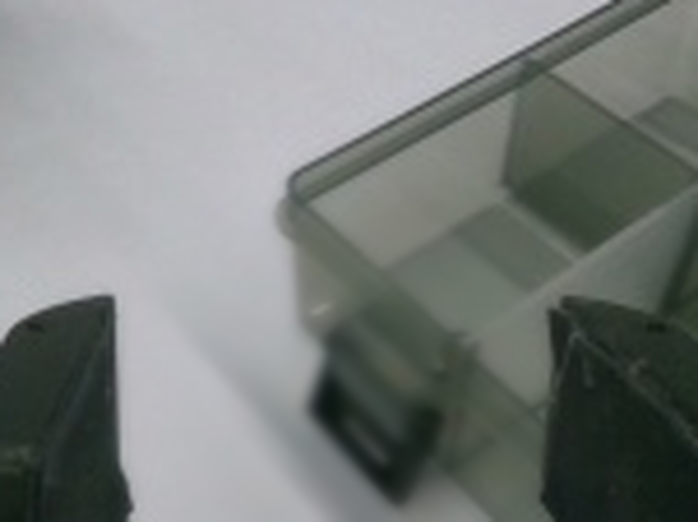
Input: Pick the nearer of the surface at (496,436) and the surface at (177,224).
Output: the surface at (496,436)
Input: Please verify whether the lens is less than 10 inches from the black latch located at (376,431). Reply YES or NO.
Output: YES
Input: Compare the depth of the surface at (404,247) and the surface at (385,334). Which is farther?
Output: the surface at (404,247)
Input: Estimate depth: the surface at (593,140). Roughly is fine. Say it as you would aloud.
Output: eight inches
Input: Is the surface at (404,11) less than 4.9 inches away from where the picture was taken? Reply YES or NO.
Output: NO
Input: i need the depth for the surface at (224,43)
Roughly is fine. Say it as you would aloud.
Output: eleven inches
